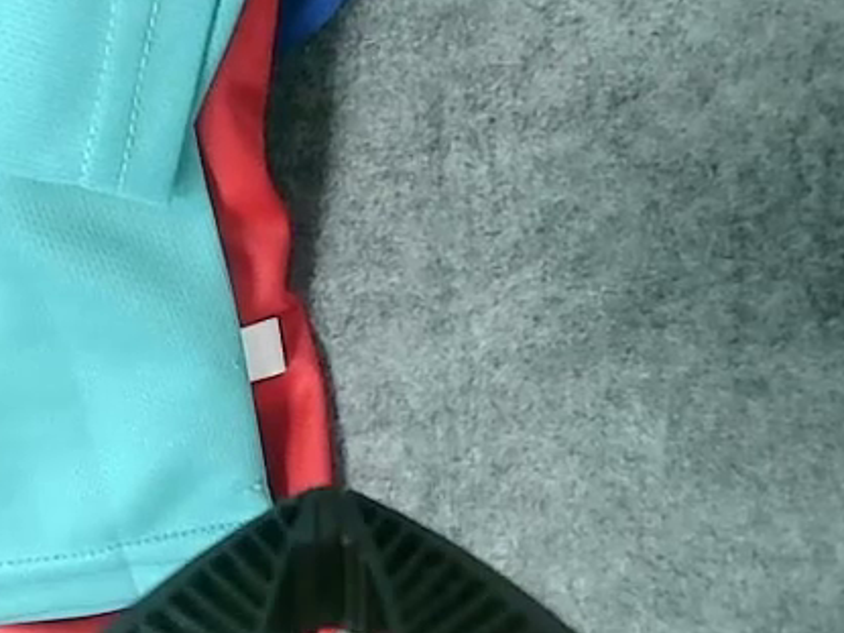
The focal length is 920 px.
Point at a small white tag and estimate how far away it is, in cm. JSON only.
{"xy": [263, 342], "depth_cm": 21.4}
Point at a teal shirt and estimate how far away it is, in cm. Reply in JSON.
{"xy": [1, 422], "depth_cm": 20.3}
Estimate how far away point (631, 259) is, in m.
0.209
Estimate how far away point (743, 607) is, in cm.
20.5
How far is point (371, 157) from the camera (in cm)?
22.3
